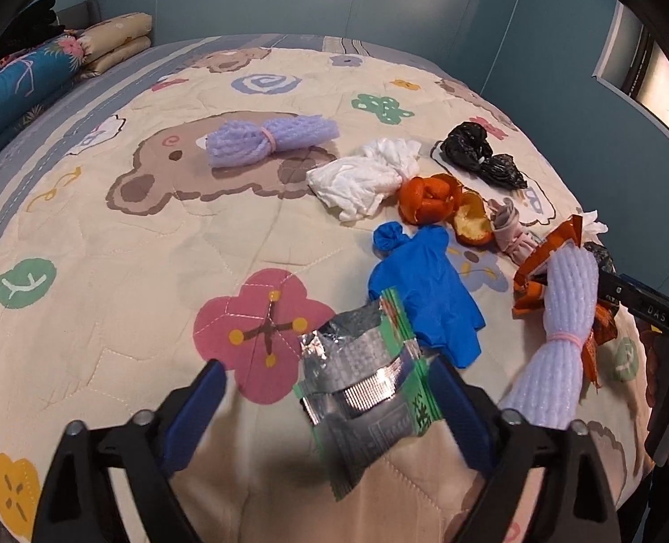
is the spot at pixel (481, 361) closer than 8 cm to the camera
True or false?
false
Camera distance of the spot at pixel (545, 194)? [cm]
31.3 cm
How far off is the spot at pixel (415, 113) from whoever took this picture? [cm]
36.7 cm
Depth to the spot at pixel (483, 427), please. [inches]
2.5 in
